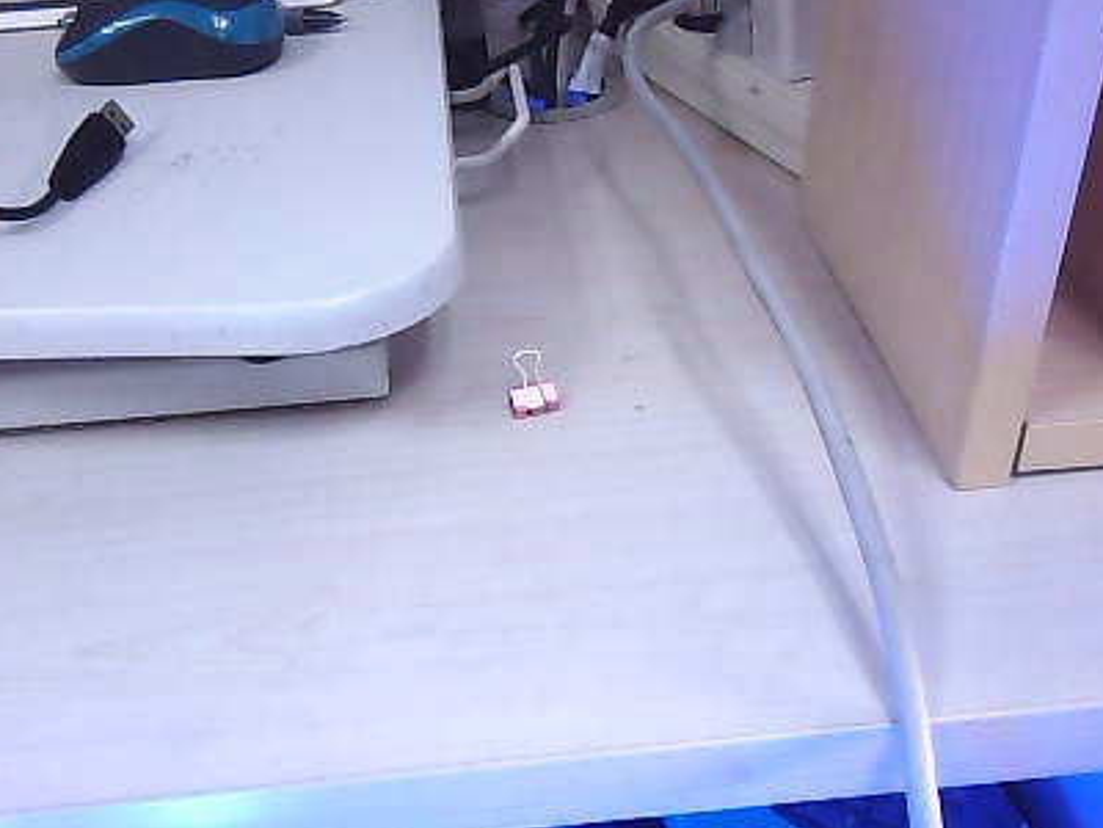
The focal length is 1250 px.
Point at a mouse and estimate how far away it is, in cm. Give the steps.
Pixel: (175, 23)
Edge pixels: (62, 36), (282, 16)
Apparent size = √((282 − 62)² + (36 − 16)²) = 221 px
Real size ≈ 9.1 cm
Depth = focal length × real size ÷ apparent size = 1250 × 9.1 ÷ 221 = 51.5 cm
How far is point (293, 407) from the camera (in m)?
0.429
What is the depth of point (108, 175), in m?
0.449
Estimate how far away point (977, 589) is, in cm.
33.5
